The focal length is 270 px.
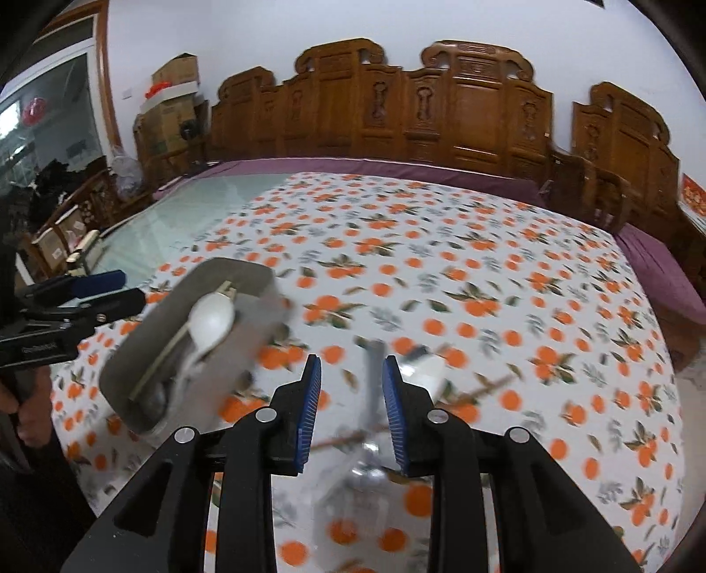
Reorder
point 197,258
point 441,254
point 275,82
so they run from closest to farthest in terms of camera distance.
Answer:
1. point 441,254
2. point 197,258
3. point 275,82

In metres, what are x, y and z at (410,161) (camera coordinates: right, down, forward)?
(0.276, -0.633, 1.131)

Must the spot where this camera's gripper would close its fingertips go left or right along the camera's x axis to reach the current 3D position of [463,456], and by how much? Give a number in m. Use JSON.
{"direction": "right", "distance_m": 0.030}

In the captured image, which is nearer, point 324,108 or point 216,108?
point 324,108

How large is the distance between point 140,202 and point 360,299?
1893mm

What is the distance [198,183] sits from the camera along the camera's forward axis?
0.824 metres

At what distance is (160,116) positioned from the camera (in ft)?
3.950

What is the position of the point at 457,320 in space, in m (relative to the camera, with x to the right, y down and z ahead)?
(0.113, 0.024, 0.274)

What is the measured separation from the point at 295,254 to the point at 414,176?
0.768 metres

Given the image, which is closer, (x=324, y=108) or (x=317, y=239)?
(x=317, y=239)

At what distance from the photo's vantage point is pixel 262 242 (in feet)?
1.392

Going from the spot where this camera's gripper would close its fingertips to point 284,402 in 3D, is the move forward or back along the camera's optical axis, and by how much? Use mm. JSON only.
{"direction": "back", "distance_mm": 45}

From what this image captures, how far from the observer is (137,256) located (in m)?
0.467

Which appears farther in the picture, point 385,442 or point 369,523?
point 385,442

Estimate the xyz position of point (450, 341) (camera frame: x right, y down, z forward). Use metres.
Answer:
(0.098, 0.043, 0.254)

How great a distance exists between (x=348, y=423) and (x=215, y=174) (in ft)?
5.269

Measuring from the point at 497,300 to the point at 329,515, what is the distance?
28.1 cm

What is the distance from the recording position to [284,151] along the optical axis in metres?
1.388

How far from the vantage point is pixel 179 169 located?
57.24 inches

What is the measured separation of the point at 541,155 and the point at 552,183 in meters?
0.226

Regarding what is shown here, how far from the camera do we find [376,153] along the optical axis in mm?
1182

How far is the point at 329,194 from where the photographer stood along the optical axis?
1.817ft

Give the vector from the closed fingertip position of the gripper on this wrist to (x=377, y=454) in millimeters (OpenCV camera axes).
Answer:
(19, 82, 51)

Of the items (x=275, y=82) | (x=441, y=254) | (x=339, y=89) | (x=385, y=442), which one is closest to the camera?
(x=385, y=442)

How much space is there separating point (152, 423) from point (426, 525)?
258 mm

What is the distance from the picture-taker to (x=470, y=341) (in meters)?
0.251

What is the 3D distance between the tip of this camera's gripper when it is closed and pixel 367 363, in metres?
0.118
